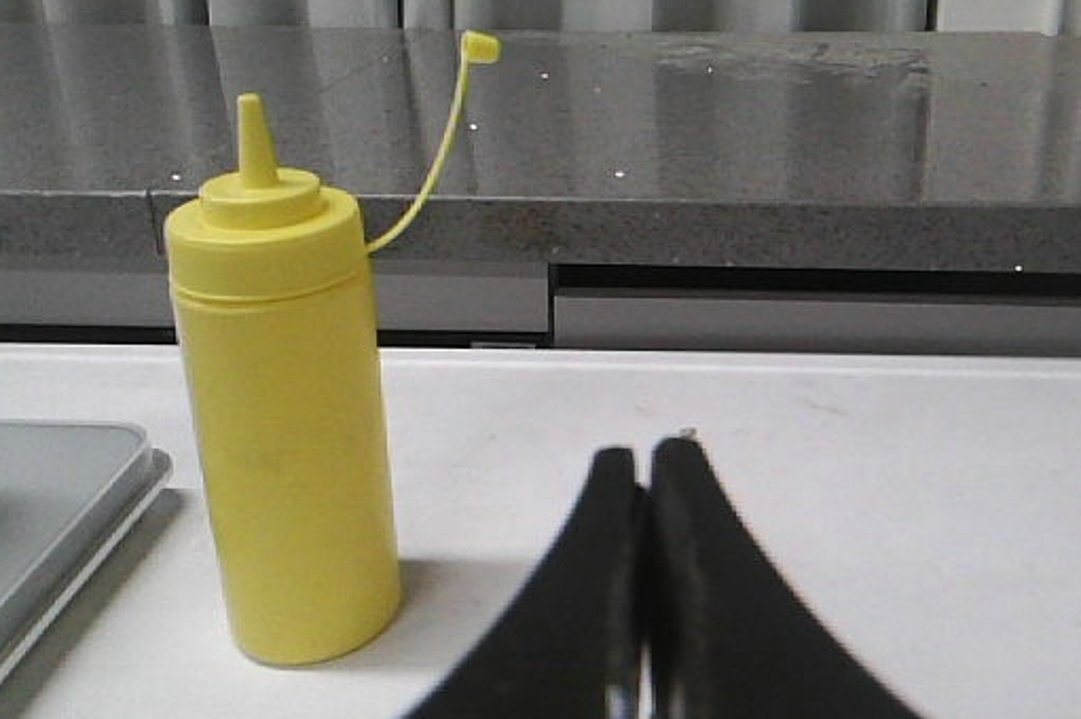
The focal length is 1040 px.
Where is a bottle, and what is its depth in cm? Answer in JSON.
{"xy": [267, 261], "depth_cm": 32.2}
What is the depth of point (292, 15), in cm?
121.6
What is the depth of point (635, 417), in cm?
54.1
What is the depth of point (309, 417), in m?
0.34
